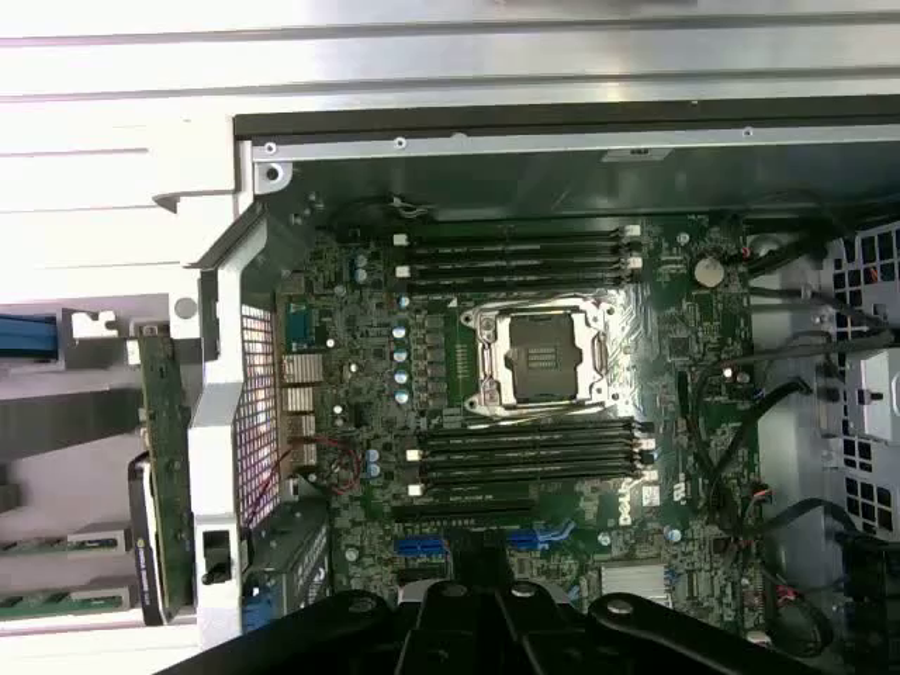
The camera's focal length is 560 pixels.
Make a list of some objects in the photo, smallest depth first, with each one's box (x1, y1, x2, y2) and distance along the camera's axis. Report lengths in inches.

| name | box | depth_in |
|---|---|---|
| blue plastic part | [242, 589, 274, 633] | 9.3 |
| black cable | [748, 285, 887, 329] | 13.7 |
| black cable | [766, 596, 834, 658] | 14.1 |
| black RAM slot | [391, 499, 536, 523] | 14.1 |
| green motherboard | [277, 215, 762, 633] | 14.2 |
| green circuit board | [277, 215, 762, 631] | 14.2 |
| blue plastic part | [537, 520, 575, 543] | 14.2 |
| black RAM slot | [419, 444, 634, 475] | 14.2 |
| black RAM slot | [426, 460, 637, 489] | 14.2 |
| black RAM slot | [420, 430, 636, 456] | 14.2 |
| black cable | [707, 377, 813, 510] | 14.2 |
| black cable | [745, 498, 858, 536] | 14.7 |

